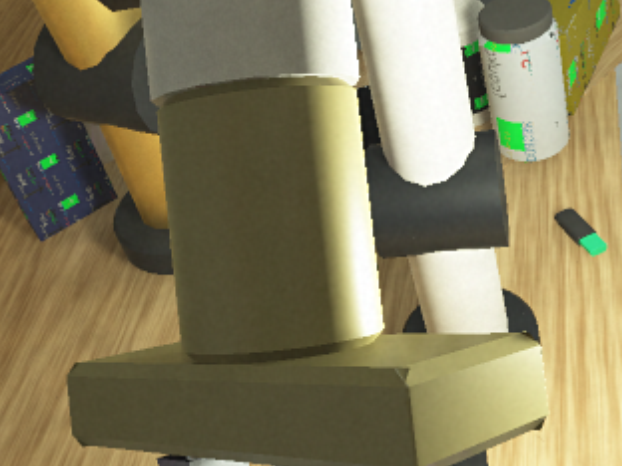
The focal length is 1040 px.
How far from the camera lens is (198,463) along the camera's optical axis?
31.1cm

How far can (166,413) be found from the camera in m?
0.29

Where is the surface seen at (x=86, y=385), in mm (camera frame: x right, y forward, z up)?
(-67, 310, -45)

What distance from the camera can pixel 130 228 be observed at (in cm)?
98.5

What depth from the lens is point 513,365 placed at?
26.5 centimetres

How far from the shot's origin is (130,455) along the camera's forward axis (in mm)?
830

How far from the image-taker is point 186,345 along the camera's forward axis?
28.4 centimetres

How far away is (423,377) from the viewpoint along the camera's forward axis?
9.37 inches

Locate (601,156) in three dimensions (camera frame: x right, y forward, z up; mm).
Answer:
(264, 953, 70)

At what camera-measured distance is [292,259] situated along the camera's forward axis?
268mm

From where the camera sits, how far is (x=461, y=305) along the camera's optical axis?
735 mm

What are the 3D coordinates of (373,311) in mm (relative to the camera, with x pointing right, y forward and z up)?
(17, 284, -21)

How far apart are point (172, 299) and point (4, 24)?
0.44 metres
